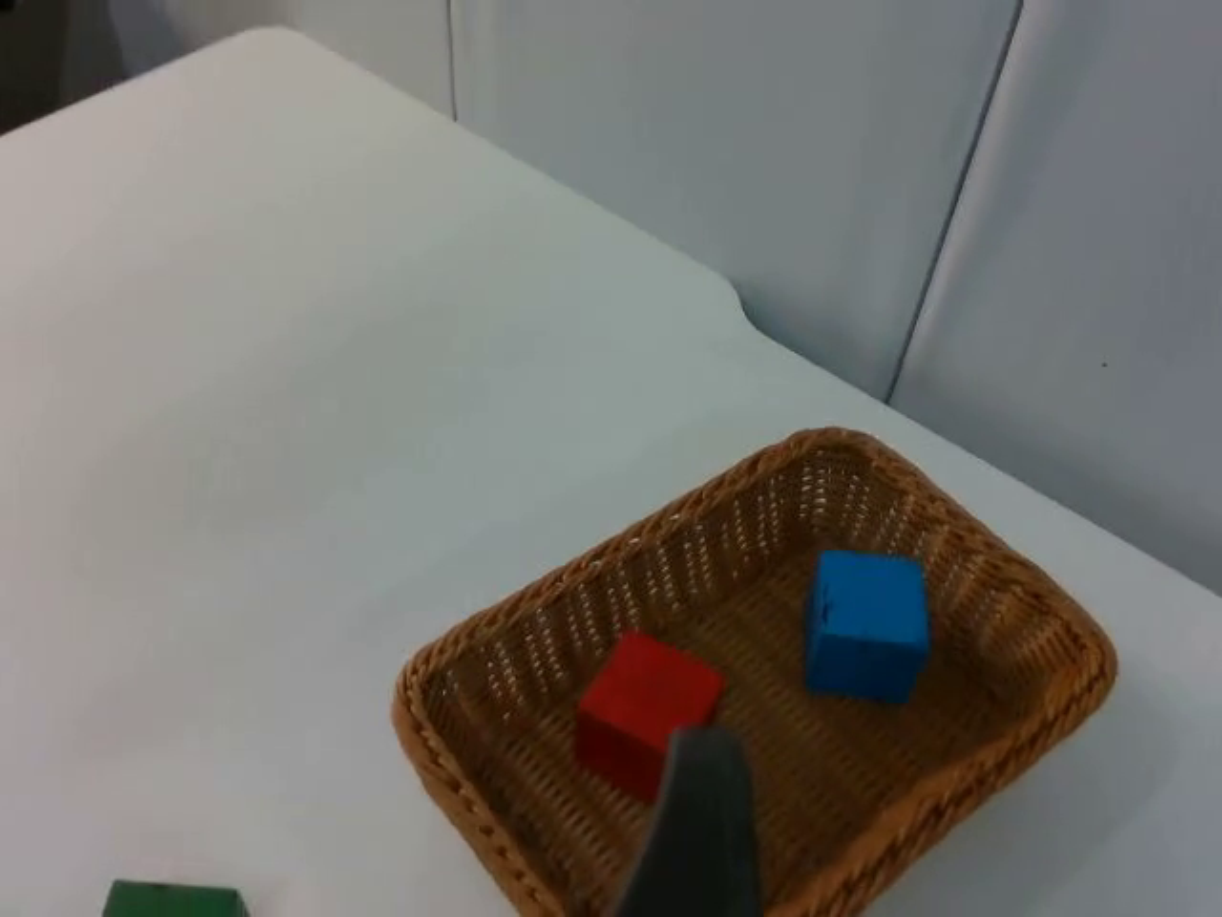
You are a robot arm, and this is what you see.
- If I put my fingers on the left side of the red cube near column 652, row 692, from the camera's view, are they between the red cube near column 652, row 692 and the blue cube near column 867, row 619? Answer in JSON.
- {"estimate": "no"}
- Taking error as where the robot ended minus where it should be, in image x increasing rightward: if it should be at the red cube near column 652, row 692 but ended at the blue cube near column 867, row 619, is the error negative or positive? Answer in JSON.
- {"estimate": "positive"}
- Splitting the image down the middle and listing items per half, on which half's list, right or left, does the wicker basket near column 863, row 784 appear? Answer in JSON.
- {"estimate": "right"}
- Compared with panning left, does panning the camera right carry more or less chance of the wicker basket near column 863, row 784 blocking the middle of the view? Answer in JSON.
- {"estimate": "more"}
